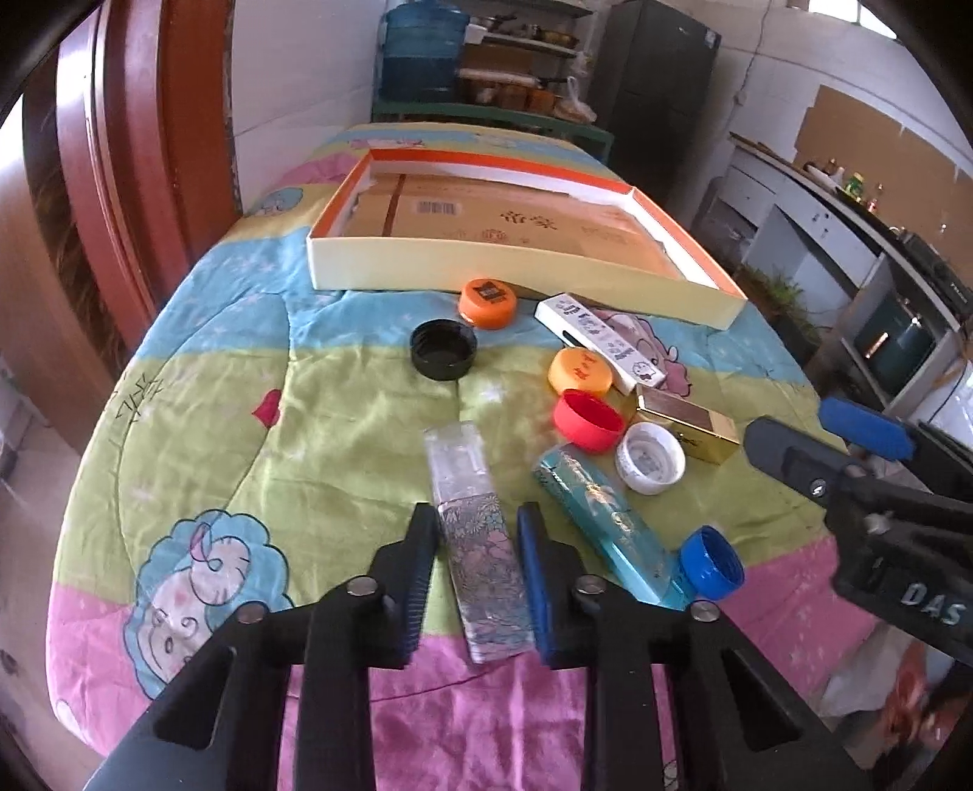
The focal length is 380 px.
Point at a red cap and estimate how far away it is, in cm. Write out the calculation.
Location: (587, 420)
Edges: (556, 403), (618, 441)
Apparent span = √((618 − 556)² + (441 − 403)²) = 73 px
Actual span ≈ 3.0 cm
Depth = focal length × actual span / apparent span = 380 × 3.0 / 73 = 15.6 cm
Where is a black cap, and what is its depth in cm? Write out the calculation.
Location: (443, 350)
Edges: (410, 350), (476, 350)
Apparent span = 476 − 410 = 66 px
Actual span ≈ 3.0 cm
Depth = focal length × actual span / apparent span = 380 × 3.0 / 66 = 17.3 cm
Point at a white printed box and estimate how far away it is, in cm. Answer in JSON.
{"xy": [599, 338], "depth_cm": 18.8}
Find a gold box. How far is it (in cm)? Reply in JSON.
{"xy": [688, 423], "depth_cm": 15.3}
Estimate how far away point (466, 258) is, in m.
0.189
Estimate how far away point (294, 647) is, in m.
0.061
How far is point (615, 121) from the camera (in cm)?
156.6
